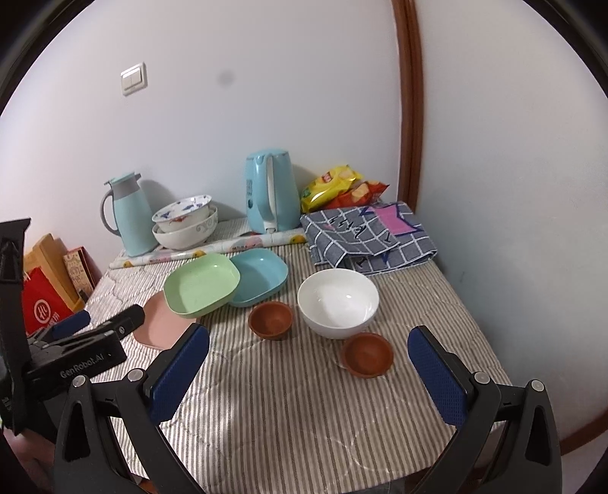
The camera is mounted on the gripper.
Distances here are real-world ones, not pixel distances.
d(point (212, 70), point (492, 138)): 70.8 cm
point (182, 270) camera distance: 42.1 cm
which nearer point (343, 78) vs point (492, 138): Point (492, 138)
camera proximity point (349, 432) vs point (212, 70): Point (349, 432)
camera depth of point (385, 209): 53.8 cm
distance camera to point (272, 374): 30.5 cm
point (343, 78) to point (349, 432) straight line: 78.3 cm
